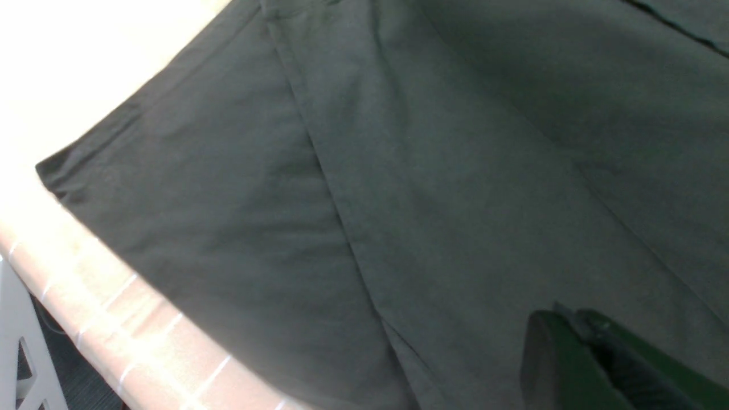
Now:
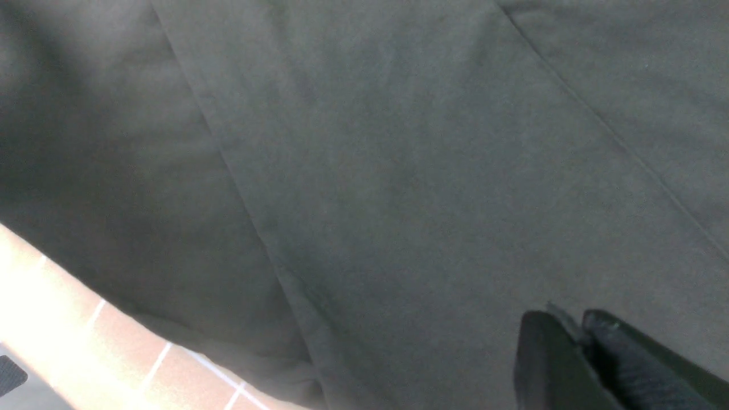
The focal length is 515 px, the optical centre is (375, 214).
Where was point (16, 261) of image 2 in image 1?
[152, 317]
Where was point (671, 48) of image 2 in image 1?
[699, 202]
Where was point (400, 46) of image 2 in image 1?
[496, 181]
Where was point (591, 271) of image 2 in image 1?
hidden
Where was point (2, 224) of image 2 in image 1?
[146, 285]
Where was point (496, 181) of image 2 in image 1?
[572, 286]
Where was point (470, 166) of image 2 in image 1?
[552, 272]
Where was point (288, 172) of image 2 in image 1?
[403, 264]
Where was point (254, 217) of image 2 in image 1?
[371, 296]
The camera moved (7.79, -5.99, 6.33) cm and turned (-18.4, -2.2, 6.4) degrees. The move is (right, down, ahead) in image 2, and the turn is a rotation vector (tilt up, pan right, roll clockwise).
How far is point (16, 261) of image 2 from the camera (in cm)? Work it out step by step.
Match in image 1: (152, 317)
Lens distortion: small
Corrected for the turn = (152, 317) rotated by (18.4, 2.2, -6.4) degrees = (182, 172)
Shift in x = 182 - 16 = 166 px
Pixels from centre = 182 - 375 = -193 px
Depth = (focal length · move right - pixels from centre · move ahead) / shift = (515 · 7.79 - (-193) · 6.33) / 166 = (4011.85 - (-1221.69)) / 166 = 5233.54 / 166 = 31.5 cm
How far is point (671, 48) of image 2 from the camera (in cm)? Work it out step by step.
Match in image 1: (699, 202)
Lens distortion: small
Corrected for the turn = (699, 202) rotated by (18.4, 2.2, -6.4) degrees = (740, -16)
Shift in x = 740 - 671 = 69 px
Pixels from centre = 740 - 375 = 365 px
Depth = (focal length · move right - pixels from centre · move ahead) / shift = (515 · 7.79 - 365 · 6.33) / 69 = (4011.85 - 2310.45) / 69 = 1701.4 / 69 = 24.7 cm
